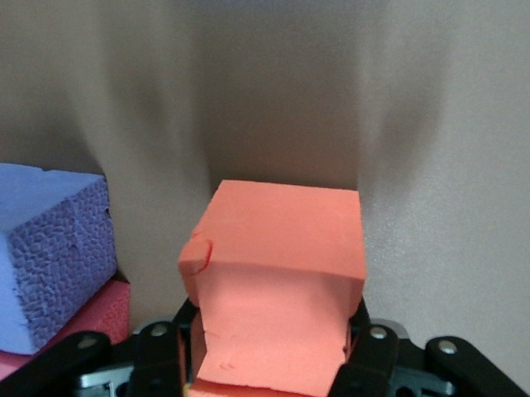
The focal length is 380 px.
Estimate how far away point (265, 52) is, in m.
0.156
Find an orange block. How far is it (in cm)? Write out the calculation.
Pixel: (272, 264)
Opposite edges: (183, 280), (360, 295)
Size in the image = sqrt((360 - 183)**2 + (295 - 280)**2) = 178 px
Physical size ~ 5.8 cm
Depth = focal length * physical size / size in the image = 380 * 5.8 / 178 = 12.4 cm
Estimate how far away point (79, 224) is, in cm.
17.3
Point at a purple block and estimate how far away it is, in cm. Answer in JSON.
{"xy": [51, 227], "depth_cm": 15.5}
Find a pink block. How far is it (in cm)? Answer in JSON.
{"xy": [104, 314], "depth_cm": 18.9}
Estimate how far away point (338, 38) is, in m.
0.151
